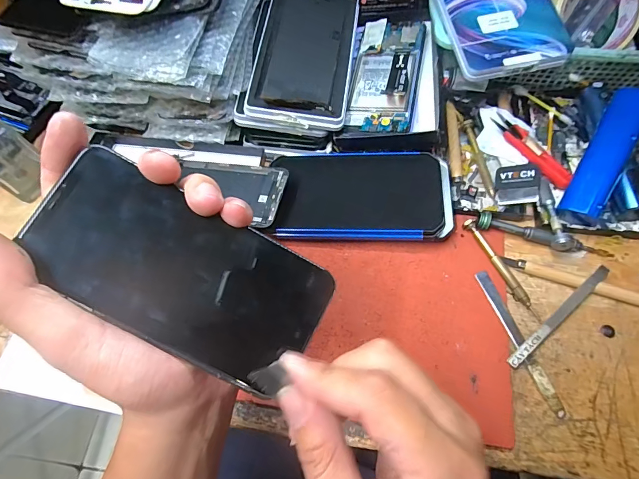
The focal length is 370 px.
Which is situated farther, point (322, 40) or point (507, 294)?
point (322, 40)

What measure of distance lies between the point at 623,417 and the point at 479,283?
0.146 meters

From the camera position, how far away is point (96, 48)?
1.044 ft

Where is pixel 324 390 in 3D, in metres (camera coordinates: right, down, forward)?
(0.002, 0.063, 0.157)

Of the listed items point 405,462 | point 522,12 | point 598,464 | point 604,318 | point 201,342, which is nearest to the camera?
point 405,462

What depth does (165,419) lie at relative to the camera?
6.97 inches

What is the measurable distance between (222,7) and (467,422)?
1.243ft

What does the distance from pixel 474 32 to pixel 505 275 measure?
0.769 ft

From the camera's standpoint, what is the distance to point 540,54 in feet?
1.140

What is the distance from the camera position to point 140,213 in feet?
0.584

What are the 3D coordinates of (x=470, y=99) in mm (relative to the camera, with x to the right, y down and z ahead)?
(163, -151, 404)

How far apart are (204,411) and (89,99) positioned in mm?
324

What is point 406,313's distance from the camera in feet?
1.110

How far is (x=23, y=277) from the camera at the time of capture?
0.156 m

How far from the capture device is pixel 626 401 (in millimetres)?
301

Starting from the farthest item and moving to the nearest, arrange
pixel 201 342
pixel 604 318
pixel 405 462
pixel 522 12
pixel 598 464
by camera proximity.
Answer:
pixel 522 12, pixel 604 318, pixel 598 464, pixel 201 342, pixel 405 462

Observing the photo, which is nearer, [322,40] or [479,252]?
[479,252]

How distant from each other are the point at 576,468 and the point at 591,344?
0.099 m

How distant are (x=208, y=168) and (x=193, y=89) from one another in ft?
0.265

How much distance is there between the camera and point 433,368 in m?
0.317

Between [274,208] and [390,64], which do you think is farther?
[390,64]

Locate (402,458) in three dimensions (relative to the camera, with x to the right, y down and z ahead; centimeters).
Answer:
(3.1, 8.3, 14.2)

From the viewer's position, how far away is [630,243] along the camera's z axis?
1.174ft
